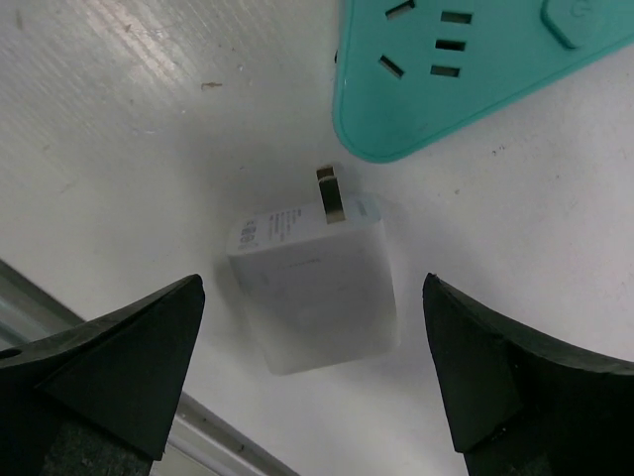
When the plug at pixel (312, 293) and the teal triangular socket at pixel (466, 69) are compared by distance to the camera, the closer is the teal triangular socket.
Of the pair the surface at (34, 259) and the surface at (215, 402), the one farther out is the surface at (215, 402).
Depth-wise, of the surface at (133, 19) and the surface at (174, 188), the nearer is the surface at (133, 19).
